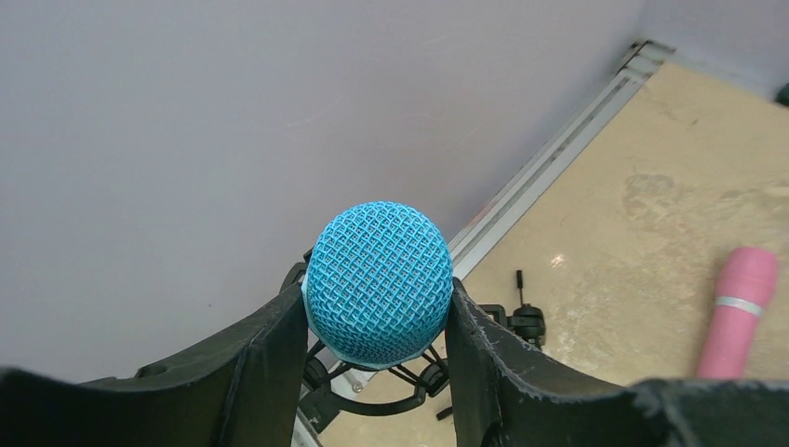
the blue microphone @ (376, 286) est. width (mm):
42
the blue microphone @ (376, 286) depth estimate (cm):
10.9
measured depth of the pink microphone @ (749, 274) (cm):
39.9
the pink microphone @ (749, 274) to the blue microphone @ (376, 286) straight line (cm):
46.2
